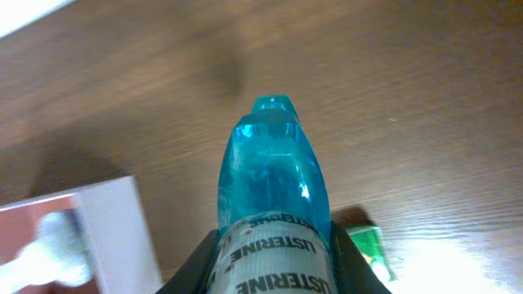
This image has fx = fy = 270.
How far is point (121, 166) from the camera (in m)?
0.362
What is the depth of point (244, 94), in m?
0.319
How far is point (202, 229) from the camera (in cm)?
34.9
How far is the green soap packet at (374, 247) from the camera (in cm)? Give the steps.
Real size ≈ 5.9 cm
Edge pixels: (360, 226), (391, 273)
Size in pixels = √((391 − 360)² + (273 − 226)²) = 56 px
Depth = focal length × real size / size in pixels = 270 × 5.9 / 56 = 28.4 cm
